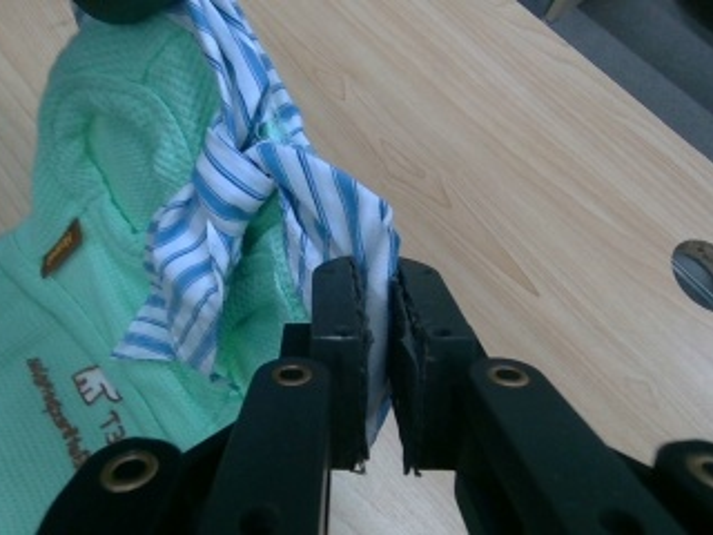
* **Euclidean distance the striped twist at (243, 157) to pixel (700, 286) (cm):** 31.4
* **measured depth of pixel (464, 121) (cm):** 32.1
* **the striped twist at (243, 157) camera range (cm):** 9.7
